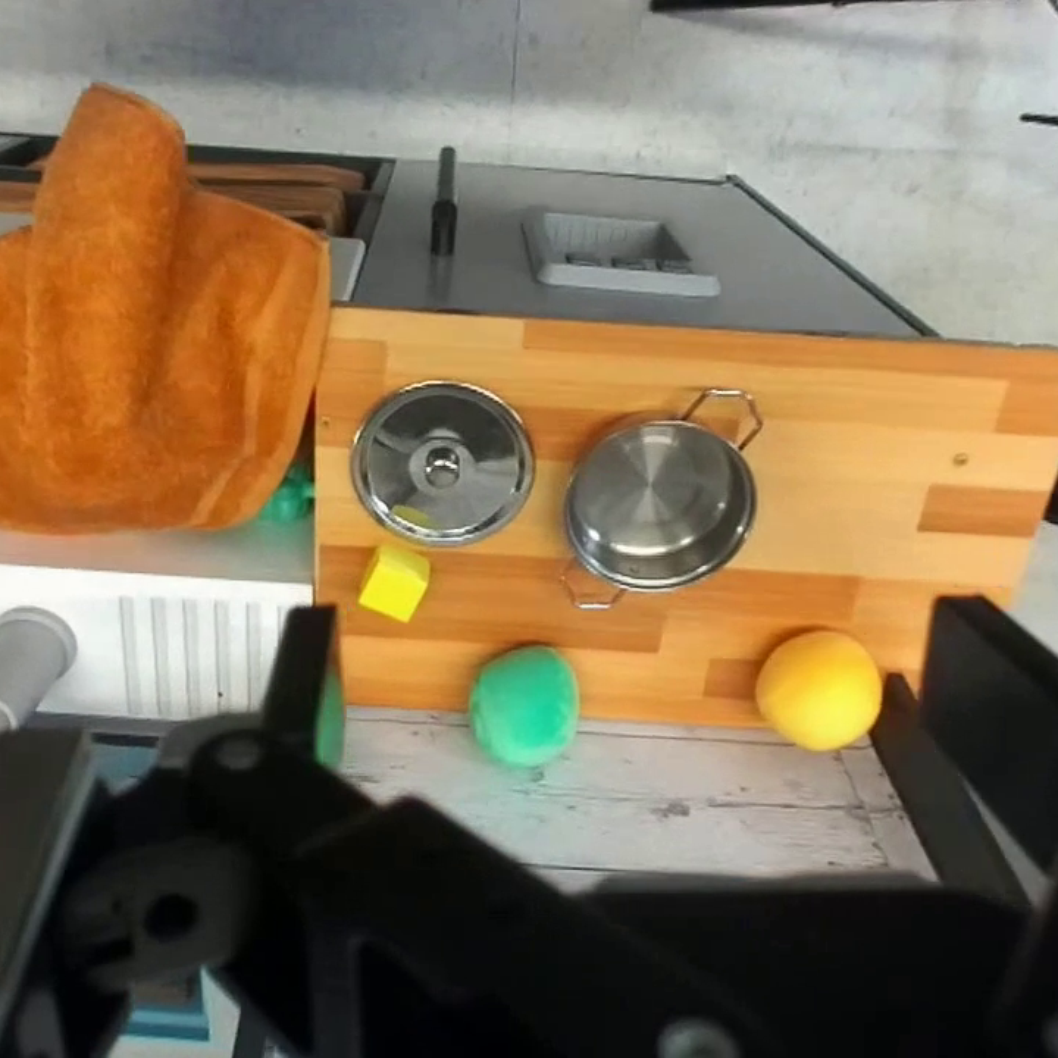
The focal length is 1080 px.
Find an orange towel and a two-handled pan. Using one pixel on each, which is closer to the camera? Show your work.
Orange towel: pixel (112, 340), depth ~ 51.9 cm
Two-handled pan: pixel (661, 507), depth ~ 57.9 cm
Depths: 51.9 < 57.9
Closer: orange towel
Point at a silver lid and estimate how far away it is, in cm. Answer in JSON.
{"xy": [443, 465], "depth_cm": 57.9}
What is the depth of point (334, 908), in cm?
9.0
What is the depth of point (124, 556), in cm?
63.4
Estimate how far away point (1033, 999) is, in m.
0.072
